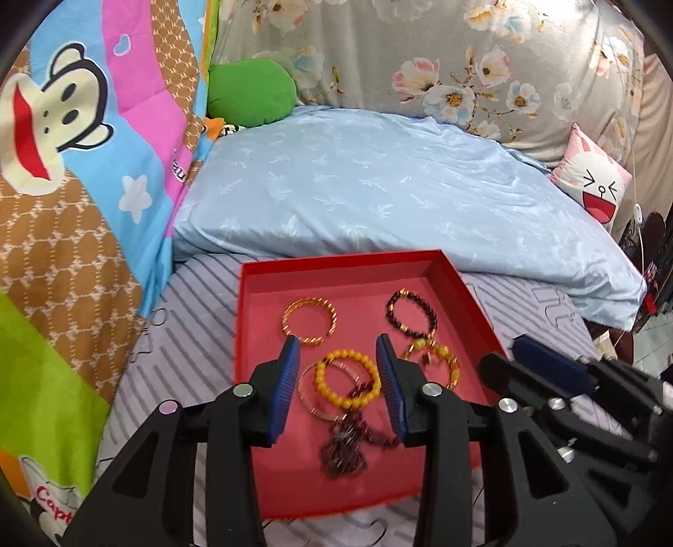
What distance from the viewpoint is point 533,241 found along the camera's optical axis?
0.38 meters

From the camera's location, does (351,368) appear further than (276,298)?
No

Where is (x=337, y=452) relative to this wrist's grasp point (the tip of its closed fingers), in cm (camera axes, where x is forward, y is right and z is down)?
(4.4, 0.1, 11.1)

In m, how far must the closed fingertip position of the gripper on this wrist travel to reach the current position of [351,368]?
0.12

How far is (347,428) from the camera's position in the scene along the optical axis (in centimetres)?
18.7

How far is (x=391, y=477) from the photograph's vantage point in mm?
163

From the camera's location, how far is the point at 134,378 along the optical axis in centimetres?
19.4

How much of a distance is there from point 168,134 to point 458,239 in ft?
1.57

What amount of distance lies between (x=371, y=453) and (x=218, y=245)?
0.32m

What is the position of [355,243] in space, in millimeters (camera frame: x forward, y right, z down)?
(332, 24, -38)

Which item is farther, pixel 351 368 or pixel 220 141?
pixel 220 141

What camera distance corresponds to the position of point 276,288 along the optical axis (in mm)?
292

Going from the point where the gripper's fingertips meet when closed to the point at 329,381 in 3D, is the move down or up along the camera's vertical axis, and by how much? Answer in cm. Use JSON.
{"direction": "down", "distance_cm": 6.5}

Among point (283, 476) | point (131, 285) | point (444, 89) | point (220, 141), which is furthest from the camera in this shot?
point (444, 89)

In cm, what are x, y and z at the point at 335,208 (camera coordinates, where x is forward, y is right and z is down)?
(36.9, -0.1, -9.5)

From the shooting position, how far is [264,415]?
0.230ft

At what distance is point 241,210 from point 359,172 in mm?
242

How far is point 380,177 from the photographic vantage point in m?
0.47

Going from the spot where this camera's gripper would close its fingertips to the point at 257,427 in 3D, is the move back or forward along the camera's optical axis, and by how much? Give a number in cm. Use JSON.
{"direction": "back", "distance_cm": 6.6}

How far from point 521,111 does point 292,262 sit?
1153 millimetres

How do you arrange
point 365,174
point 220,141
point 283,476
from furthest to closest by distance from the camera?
point 220,141 → point 365,174 → point 283,476

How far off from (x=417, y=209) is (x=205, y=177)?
0.39m

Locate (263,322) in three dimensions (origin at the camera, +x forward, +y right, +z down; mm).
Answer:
(266, -78, 52)

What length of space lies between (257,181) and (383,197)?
0.22 metres

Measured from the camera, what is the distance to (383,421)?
0.660 ft

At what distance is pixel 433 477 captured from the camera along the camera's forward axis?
44mm

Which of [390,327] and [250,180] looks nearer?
[390,327]
